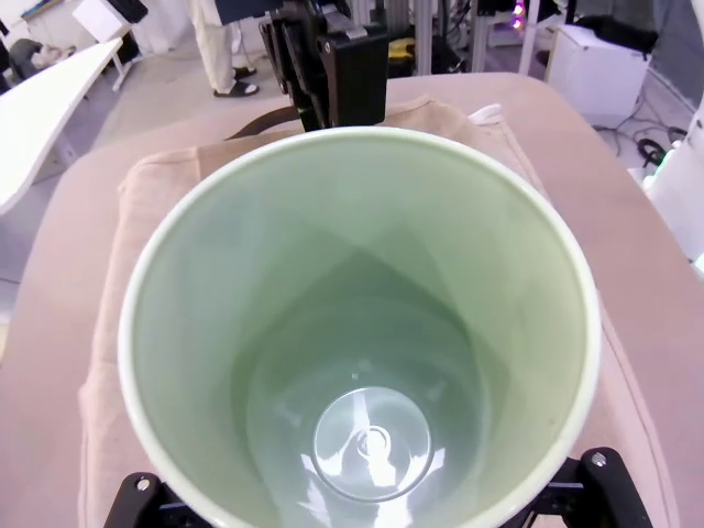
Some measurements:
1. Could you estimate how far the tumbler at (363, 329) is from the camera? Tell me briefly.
It's 6 inches away.
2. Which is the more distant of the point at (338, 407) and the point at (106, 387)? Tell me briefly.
It would be the point at (106, 387).
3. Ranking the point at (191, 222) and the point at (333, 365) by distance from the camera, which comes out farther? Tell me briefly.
The point at (333, 365) is the farther one.
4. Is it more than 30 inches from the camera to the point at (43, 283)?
No.
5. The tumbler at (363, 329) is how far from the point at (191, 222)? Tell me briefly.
I get 3 inches.
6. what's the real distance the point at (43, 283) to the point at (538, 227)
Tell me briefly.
That's roughly 15 inches.
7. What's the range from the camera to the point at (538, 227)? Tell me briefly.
About 4 inches.
